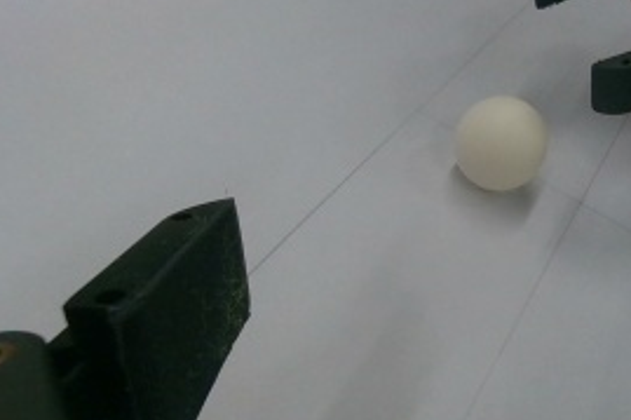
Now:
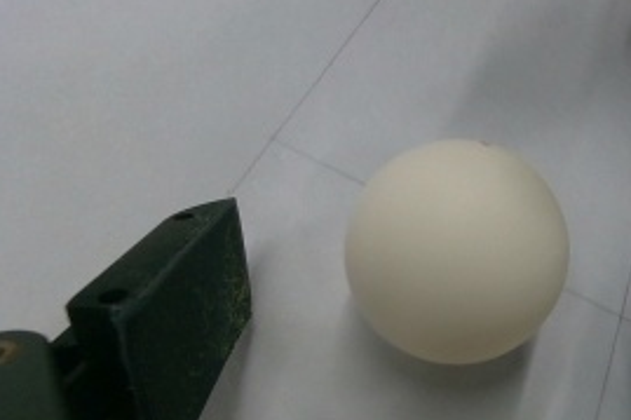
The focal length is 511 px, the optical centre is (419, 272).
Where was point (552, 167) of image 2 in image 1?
[552, 140]
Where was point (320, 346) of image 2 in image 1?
[437, 187]
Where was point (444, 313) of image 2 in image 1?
[495, 151]
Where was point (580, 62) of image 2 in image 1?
[573, 98]
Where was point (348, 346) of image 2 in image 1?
[449, 189]
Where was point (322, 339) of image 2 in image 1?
[438, 185]
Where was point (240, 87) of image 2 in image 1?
[403, 90]
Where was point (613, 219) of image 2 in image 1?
[582, 165]
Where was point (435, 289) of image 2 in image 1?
[492, 141]
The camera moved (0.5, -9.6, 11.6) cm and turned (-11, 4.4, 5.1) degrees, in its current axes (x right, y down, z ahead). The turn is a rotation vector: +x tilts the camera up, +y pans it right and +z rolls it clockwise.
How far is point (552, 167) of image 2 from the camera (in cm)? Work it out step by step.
Match in image 1: (552, 140)
Lens distortion: small
Without the rotation = (552, 140) rotated by (11, -4.4, -5.1) degrees = (502, 21)
Shift in y = 21 - 167 = -146 px
Pixels from centre = 21 - 272 = -251 px
Depth = (focal length * move down - pixels from centre * move ahead) / shift = (511 * (-9.6) - (-251) * 11.6) / (-146) = (-4905.6 - (-2911.6)) / (-146) = -1994 / (-146) = 13.7 cm
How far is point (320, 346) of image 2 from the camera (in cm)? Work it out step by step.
Match in image 1: (437, 187)
Lens distortion: small
Without the rotation = (437, 187) rotated by (11, -4.4, -5.1) degrees = (385, 82)
Shift in y = 82 - 346 = -264 px
Pixels from centre = 82 - 272 = -190 px
Depth = (focal length * move down - pixels from centre * move ahead) / shift = (511 * (-9.6) - (-190) * 11.6) / (-264) = (-4905.6 - (-2204)) / (-264) = -2701.6 / (-264) = 10.2 cm
